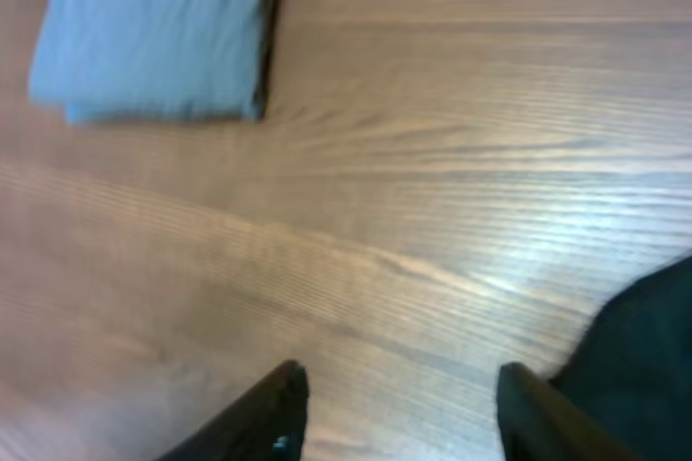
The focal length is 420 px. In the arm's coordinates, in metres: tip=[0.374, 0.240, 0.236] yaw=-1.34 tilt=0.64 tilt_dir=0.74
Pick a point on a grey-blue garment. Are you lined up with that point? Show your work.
Grey-blue garment: pixel (142, 58)
Spot straight below the gripper: (508, 310)
Gap right in the image ≈ -0.337 m
Gap up in the image ≈ 0.236 m
Image right, in the arm's axes = (cos(yaw), sin(yaw)) = (cos(-1.34), sin(-1.34)) = (0.229, -0.973)
Image up, in the arm's axes = (-sin(yaw), cos(yaw)) = (0.973, 0.229)
Move = gap right * image right + gap up * image up = -0.337 * (0.229, -0.973) + 0.236 * (0.973, 0.229) = (0.152, 0.382) m
New position = tip + move = (0.374, 0.240) + (0.152, 0.382) = (0.526, 0.622) m
Distance to move = sqrt(0.152^2 + 0.382^2) = 0.411 m
Lined up (within 0.02 m)? 0.411 >= 0.02, so no
